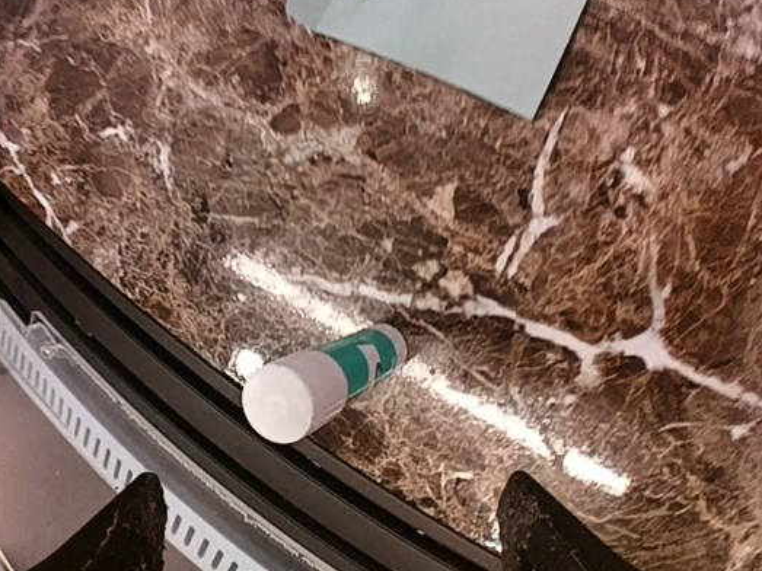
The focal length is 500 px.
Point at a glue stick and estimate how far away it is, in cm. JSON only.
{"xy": [300, 389], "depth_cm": 13.1}
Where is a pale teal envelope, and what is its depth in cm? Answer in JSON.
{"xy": [478, 3], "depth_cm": 19.0}
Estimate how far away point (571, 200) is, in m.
0.179
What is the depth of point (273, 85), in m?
0.235
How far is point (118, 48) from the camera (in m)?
0.285
